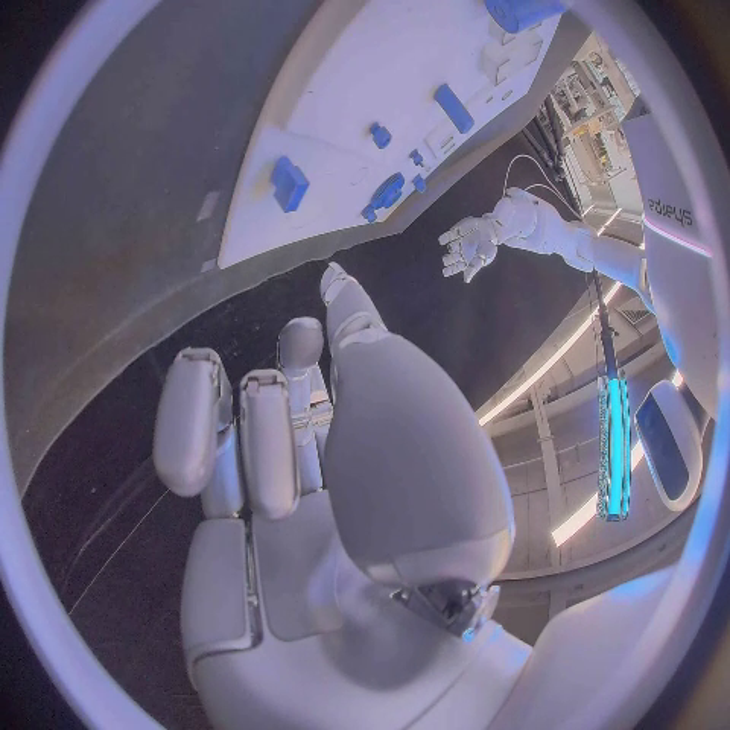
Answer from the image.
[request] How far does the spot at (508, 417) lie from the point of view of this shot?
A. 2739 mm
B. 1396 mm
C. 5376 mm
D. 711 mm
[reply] A
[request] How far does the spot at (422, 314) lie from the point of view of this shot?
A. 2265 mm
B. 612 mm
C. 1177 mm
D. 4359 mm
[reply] C
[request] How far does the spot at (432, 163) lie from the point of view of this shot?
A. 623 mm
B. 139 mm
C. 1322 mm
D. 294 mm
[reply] D
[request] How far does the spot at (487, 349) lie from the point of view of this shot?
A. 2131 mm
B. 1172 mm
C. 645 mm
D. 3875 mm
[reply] B
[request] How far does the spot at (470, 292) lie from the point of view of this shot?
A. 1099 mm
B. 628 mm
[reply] A
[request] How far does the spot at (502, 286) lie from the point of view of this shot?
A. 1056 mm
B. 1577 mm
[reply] A
